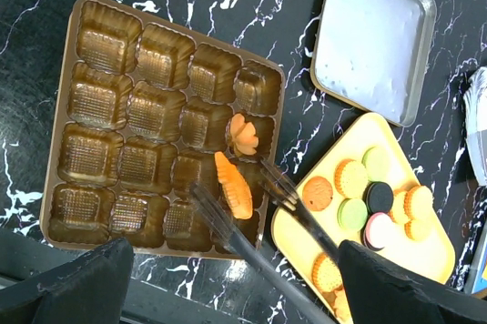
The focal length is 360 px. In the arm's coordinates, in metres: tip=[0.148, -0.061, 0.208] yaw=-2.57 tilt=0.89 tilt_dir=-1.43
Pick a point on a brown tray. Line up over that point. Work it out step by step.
Brown tray: at (152, 89)
Spot straight below the gripper: (139, 209)
Error right in the image ≈ 0.011 m
Error up in the image ≈ 0.106 m
Image right, in the arm's axes = (cos(yaw), sin(yaw)) = (cos(-2.57), sin(-2.57)) = (-0.841, -0.541)
Image up, in the arm's axes = (-sin(yaw), cos(yaw)) = (0.541, -0.841)
Move = error right × image right + error up × image up = 0.011 × (-0.841, -0.541) + 0.106 × (0.541, -0.841) = (0.048, -0.095) m
New position = tip + move = (0.148, -0.061) + (0.048, -0.095) = (0.196, -0.156) m
Distance to move = √(0.048² + (-0.095)²) = 0.106 m
Lined up before moving (within 0.02 m)? 0.106 ≥ 0.02, so no
